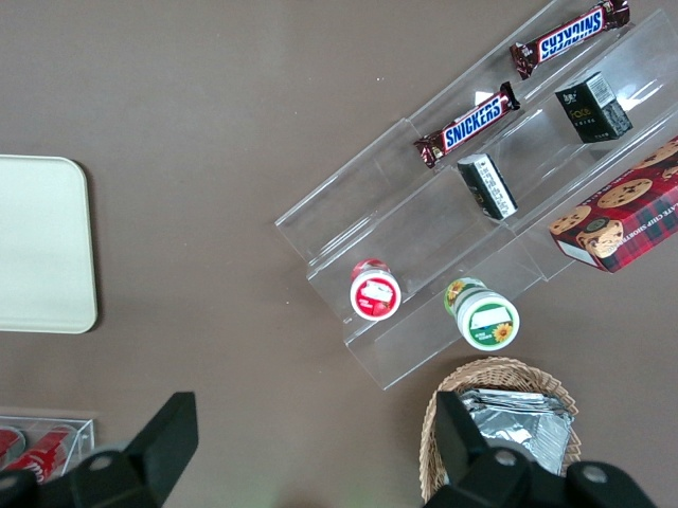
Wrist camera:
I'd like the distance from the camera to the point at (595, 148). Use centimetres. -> roughly 55.8 cm
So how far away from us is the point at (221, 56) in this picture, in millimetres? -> roughly 554 mm
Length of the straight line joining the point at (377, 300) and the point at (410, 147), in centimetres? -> roughly 26.2 cm
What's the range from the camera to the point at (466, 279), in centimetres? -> roughly 44.9 cm
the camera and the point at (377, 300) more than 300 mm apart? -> yep
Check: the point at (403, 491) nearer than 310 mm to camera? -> nope
